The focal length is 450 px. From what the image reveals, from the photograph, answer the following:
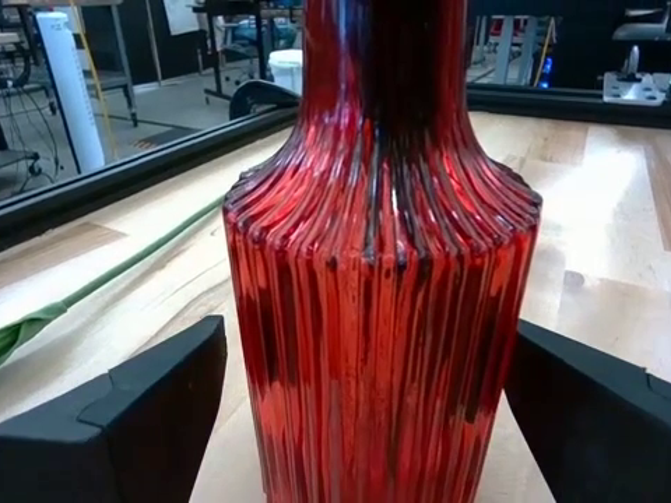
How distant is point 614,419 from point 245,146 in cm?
38.3

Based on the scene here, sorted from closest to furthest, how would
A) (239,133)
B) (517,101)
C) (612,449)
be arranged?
(612,449) < (239,133) < (517,101)

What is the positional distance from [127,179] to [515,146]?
12.55 inches

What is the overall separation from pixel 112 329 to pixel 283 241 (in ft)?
0.481

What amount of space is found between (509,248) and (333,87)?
0.038m

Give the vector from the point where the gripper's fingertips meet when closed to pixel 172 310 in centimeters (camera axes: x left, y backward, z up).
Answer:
(7.8, -8.6, -0.6)

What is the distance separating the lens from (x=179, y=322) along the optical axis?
18.9 cm

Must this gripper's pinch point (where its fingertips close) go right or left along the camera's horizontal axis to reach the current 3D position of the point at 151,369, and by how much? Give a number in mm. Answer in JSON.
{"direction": "left", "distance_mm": 37}

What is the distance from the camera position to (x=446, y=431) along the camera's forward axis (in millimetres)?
85

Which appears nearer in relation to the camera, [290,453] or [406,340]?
[406,340]

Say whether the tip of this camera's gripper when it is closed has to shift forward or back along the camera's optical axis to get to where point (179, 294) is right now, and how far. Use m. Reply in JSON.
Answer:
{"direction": "forward", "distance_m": 0.098}

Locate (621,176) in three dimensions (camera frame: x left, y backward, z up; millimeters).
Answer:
(-207, -333, 54)

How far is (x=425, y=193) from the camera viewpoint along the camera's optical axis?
0.230 feet

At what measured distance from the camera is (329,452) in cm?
8.6

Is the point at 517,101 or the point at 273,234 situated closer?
the point at 273,234

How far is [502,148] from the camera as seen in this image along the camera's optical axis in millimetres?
395

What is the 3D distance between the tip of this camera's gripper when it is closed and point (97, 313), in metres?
0.140

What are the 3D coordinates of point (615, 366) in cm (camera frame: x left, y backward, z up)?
(-4.8, -7.8, -2.0)

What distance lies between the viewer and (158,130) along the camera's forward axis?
135.99 inches

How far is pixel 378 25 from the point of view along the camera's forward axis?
0.066m

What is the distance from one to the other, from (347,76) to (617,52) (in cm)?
81.9

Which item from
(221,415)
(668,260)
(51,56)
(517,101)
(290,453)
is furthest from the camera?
(51,56)

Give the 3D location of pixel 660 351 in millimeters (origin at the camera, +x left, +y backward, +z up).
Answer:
(-122, -172, -38)

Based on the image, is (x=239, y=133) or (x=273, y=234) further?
(x=239, y=133)

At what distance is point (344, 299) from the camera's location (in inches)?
2.68

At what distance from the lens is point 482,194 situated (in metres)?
0.074

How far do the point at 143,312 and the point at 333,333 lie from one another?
0.488ft
